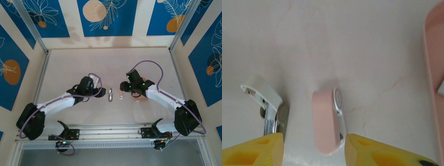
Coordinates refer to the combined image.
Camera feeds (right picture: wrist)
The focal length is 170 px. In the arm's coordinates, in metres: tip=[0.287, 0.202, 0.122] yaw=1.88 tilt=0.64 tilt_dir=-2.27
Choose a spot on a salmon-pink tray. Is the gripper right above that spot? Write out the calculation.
Salmon-pink tray: at (440, 53)
Where the gripper would land: (350, 115)
Offset right in the image ≈ 0.086 m
Offset up in the image ≈ 0.064 m
Image right, in the arm's axes = (cos(yaw), sin(yaw)) = (cos(1.88), sin(1.88)) = (-0.304, 0.953)
Image up, in the arm's axes = (-sin(yaw), cos(yaw)) = (-0.953, -0.304)
Move = offset right · image right + offset up · image up = 0.086 · (-0.304, 0.953) + 0.064 · (-0.953, -0.304) = (-0.087, 0.063) m
Goal = tip + move = (0.287, 0.202) + (-0.087, 0.063) = (0.200, 0.265) m
Length of the move = √((-0.087)² + 0.063²) = 0.107 m
Lined up (within 0.02 m)? 0.107 ≥ 0.02, so no
